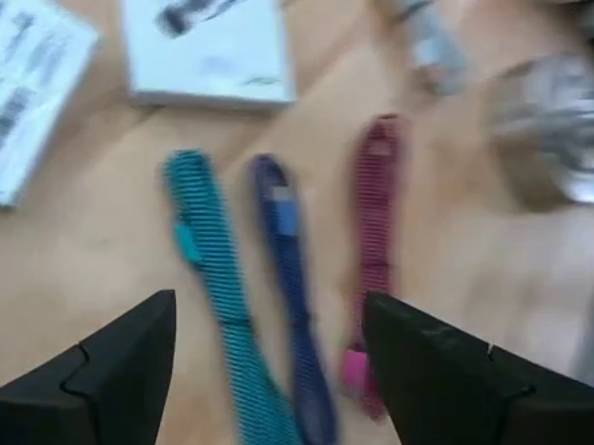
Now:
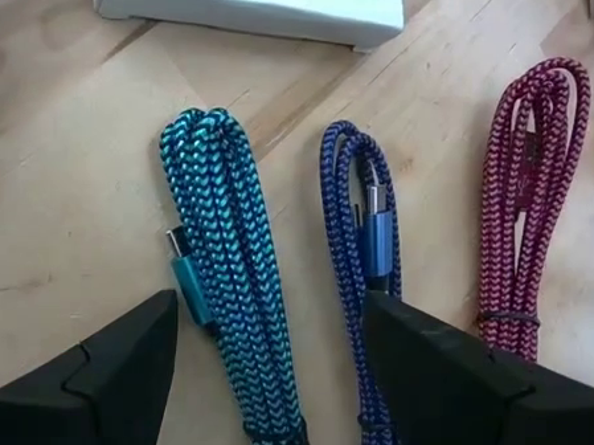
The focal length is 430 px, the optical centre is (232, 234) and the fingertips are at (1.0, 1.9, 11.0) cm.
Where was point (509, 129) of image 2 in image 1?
[371, 155]
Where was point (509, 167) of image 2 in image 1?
[372, 177]
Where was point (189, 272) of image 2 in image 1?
[185, 233]
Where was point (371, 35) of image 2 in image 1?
[279, 106]
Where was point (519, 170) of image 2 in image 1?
[378, 178]
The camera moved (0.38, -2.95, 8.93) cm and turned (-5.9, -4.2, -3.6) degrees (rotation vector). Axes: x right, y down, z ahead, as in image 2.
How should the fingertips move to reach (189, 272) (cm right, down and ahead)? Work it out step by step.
Same point in image 1: (185, 233)
Lens distortion: small
Without the rotation = (185, 233) rotated by (5.9, 4.2, 3.6) degrees = (218, 187)
Shift in y = 187 - 272 = -85 px
Pixels from centre = 187 - 234 = -47 px
Depth = (focal length * move down - pixels from centre * move ahead) / shift = (430 * (-2.95) - (-47) * 8.93) / (-85) = (-1268.5 - (-419.71)) / (-85) = -848.79 / (-85) = 10.0 cm
Right of the camera = (x - centre x) * depth / focal length = (189 - 232) * 10.0 / 430 = -1.0 cm
Down from the camera = (y - centre y) * depth / focal length = (272 - 234) * 10.0 / 430 = 0.9 cm
From the fingertips = (right, down, depth) - fingertips = (-1.0, 0.9, 10.0) - (1.0, 1.9, 11.0) = (-2.0, -1.0, -1.0) cm
Is that point where the fingertips would close? maybe
